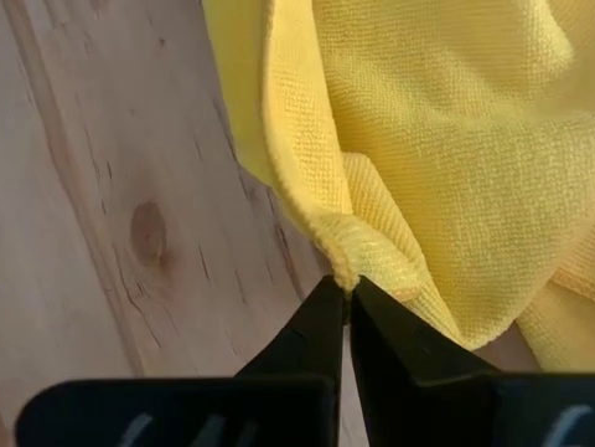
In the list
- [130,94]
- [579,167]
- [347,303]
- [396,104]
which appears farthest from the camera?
[130,94]

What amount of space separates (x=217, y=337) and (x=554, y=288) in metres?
0.134

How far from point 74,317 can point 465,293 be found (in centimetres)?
16.6

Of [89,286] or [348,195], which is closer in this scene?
[348,195]

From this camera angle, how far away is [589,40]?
0.465 ft

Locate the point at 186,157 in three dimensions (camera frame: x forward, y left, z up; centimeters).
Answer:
(17.6, 4.8, 2.9)

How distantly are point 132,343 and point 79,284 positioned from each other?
3.6 centimetres

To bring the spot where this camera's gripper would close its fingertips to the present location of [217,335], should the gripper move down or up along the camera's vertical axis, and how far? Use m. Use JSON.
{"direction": "down", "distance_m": 0.029}

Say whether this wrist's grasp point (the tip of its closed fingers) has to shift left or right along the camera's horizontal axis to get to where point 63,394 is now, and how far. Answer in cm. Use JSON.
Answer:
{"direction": "left", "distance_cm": 3.4}

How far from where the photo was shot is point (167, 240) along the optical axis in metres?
0.176

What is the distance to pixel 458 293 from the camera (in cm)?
13.5

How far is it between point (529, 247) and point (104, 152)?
0.579ft

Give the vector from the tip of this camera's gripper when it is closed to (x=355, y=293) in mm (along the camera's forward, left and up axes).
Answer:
(-17, 0, 3)

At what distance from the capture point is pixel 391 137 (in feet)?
0.481

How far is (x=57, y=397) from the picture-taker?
3.5 centimetres

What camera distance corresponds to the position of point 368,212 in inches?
5.53

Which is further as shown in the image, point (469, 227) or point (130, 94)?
point (130, 94)

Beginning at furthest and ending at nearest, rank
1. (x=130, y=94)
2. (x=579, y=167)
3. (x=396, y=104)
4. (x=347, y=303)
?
(x=130, y=94) → (x=396, y=104) → (x=579, y=167) → (x=347, y=303)

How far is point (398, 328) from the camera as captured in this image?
7.2cm

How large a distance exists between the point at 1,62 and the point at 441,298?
224 millimetres

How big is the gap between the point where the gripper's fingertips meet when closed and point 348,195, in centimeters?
4.2

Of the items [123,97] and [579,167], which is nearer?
[579,167]

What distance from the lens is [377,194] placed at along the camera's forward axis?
0.143 metres

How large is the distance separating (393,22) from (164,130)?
0.106 metres

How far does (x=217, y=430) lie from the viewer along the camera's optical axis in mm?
36

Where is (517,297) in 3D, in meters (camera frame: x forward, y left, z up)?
(0.133, -0.075, -0.025)

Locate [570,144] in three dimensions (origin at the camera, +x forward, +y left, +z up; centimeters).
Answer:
(12.6, -8.8, 2.5)
